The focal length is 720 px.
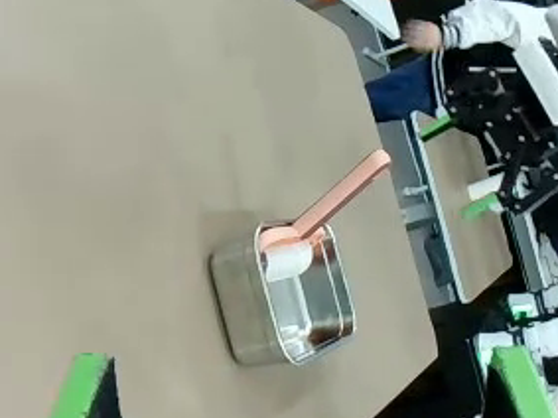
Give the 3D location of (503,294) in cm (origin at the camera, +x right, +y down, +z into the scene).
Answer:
(89.7, 34.9, 276.3)

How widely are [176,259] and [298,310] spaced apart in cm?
20.8

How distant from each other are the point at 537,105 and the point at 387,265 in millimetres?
468

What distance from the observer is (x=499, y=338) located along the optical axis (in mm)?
2103

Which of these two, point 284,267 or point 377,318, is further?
point 377,318

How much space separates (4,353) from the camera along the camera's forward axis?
393mm

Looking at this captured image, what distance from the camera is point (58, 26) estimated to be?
519mm

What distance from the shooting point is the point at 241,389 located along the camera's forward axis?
61.1 cm

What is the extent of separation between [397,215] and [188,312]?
2.214ft

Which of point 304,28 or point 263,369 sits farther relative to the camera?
point 304,28

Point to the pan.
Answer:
(280, 296)

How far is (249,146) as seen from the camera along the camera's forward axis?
2.491 feet

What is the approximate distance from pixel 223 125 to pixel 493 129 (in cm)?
26.9

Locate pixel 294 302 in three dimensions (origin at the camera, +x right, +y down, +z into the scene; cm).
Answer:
(1.6, 9.8, 74.6)

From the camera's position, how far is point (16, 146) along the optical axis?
0.45 metres

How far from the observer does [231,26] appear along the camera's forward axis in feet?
2.65

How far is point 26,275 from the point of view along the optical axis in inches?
16.83
